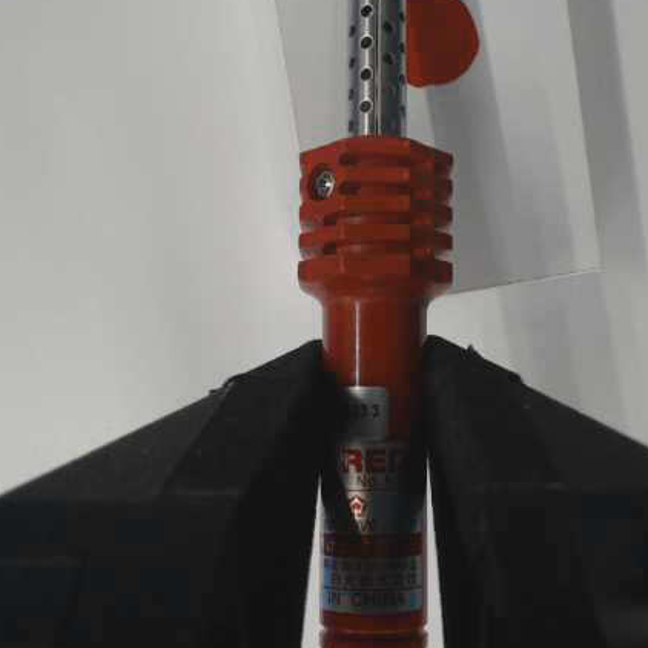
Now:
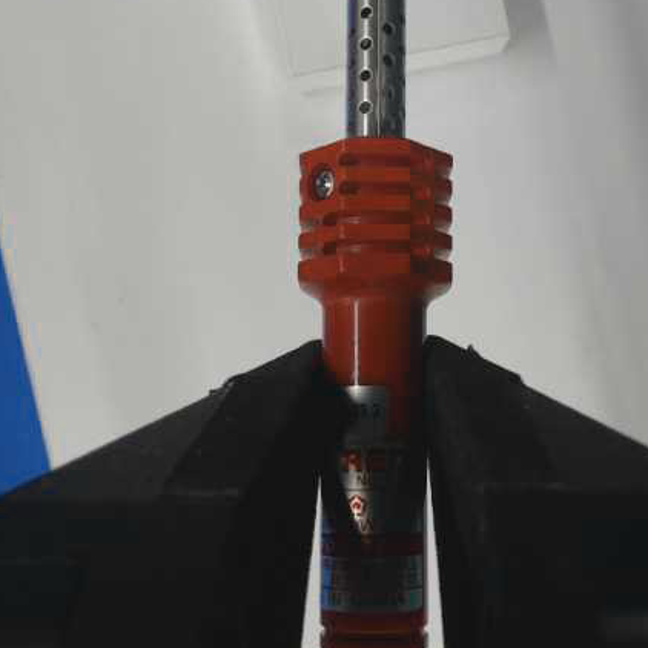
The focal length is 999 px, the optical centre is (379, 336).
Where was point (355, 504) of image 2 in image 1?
moved
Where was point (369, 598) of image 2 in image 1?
moved
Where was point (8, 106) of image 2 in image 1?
out of view
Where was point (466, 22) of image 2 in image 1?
[548, 247]
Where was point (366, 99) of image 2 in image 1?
moved
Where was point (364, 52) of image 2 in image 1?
moved
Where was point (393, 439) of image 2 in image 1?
moved
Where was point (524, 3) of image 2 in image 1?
[617, 197]
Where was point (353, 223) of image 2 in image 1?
moved
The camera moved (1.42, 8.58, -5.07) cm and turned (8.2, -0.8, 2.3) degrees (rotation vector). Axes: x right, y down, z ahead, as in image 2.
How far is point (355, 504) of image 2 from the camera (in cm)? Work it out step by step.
Match in image 1: it moved, so can't triangulate
Depth by eye ≈ 14.6 cm
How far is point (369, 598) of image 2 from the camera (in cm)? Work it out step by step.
Match in image 1: it moved, so can't triangulate
Depth by eye ≈ 14.4 cm
